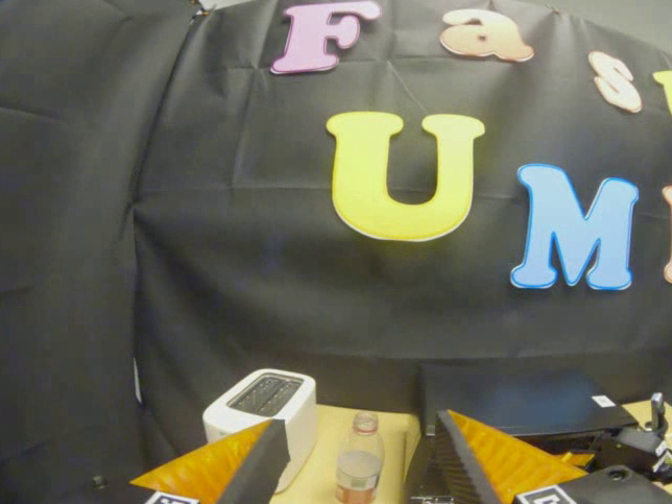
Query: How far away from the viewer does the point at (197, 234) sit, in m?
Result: 0.766 m
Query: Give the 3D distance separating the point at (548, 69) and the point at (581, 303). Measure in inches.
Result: 27.2 in
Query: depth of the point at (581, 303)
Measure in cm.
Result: 63.6 cm
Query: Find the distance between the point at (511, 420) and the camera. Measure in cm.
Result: 35.5 cm
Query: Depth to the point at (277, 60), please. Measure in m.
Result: 0.750 m
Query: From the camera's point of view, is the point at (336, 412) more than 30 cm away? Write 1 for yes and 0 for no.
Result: 1
